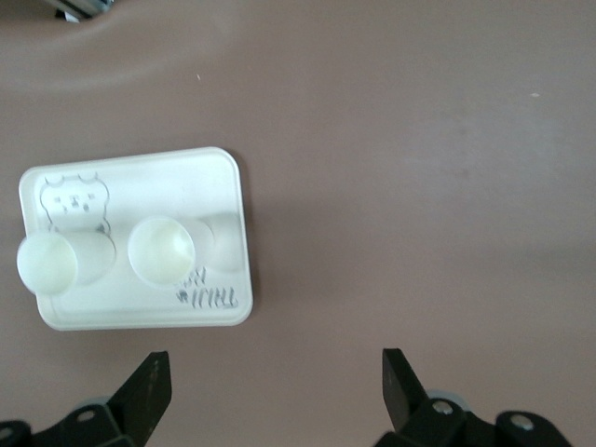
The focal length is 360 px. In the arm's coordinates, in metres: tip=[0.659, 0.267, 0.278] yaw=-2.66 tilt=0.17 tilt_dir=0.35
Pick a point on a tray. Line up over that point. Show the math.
Tray: pixel (214, 177)
Going straight down, the gripper lands at: (328, 252)
Error right in the image ≈ -0.141 m
Error up in the image ≈ 0.094 m
Image right, in the arm's axes = (cos(yaw), sin(yaw)) = (cos(-2.66), sin(-2.66)) = (-0.886, -0.463)
Image up, in the arm's axes = (-sin(yaw), cos(yaw)) = (0.463, -0.886)
Move = error right × image right + error up × image up = -0.141 × (-0.886, -0.463) + 0.094 × (0.463, -0.886) = (0.168, -0.018) m
Goal = tip + move = (0.659, 0.267) + (0.168, -0.018) = (0.827, 0.249) m
Length of the move = √(0.168² + (-0.018)²) = 0.169 m
Lined up before the move (within 0.02 m)? 0.169 ≥ 0.02, so no
